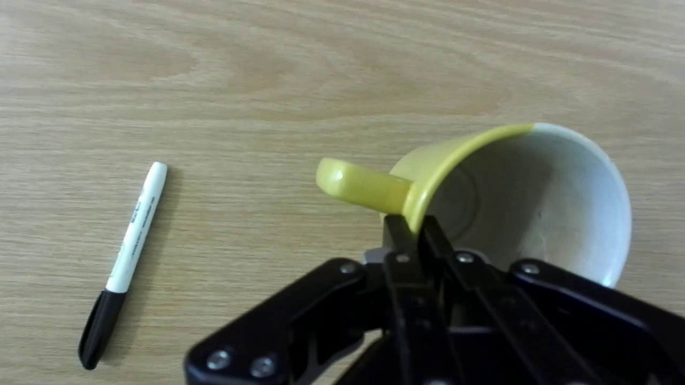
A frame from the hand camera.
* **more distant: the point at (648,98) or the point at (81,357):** The point at (648,98).
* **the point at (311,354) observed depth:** 10.4 cm.
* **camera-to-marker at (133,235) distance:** 25.0 cm.
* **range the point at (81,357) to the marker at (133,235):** 8.5 cm.
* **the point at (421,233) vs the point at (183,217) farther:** The point at (183,217).
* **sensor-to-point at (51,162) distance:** 24.8 cm.
